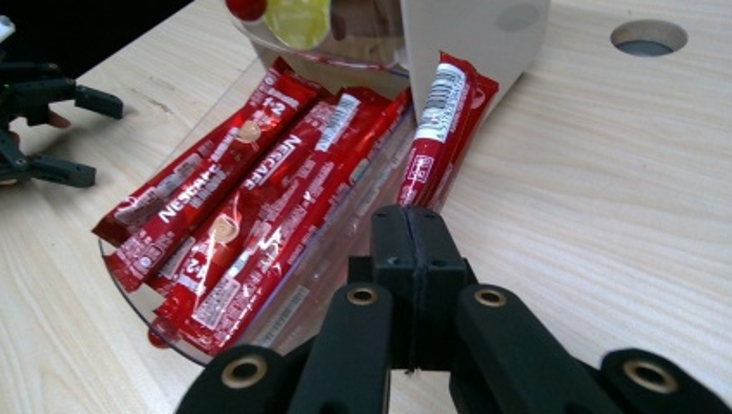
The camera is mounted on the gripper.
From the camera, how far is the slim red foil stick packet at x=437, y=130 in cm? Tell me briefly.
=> Depth: 11.9cm.
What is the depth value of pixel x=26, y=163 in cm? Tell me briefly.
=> Maybe 29.7cm.
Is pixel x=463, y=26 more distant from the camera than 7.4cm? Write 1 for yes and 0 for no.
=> 1
